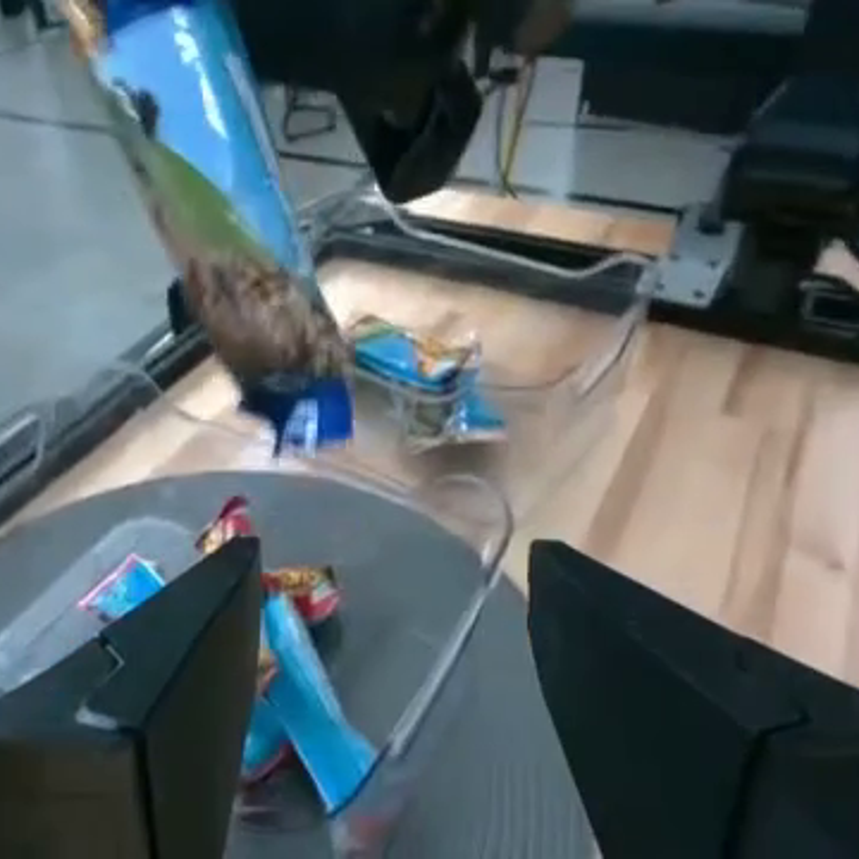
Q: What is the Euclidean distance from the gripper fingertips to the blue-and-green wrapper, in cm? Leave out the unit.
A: 11.9
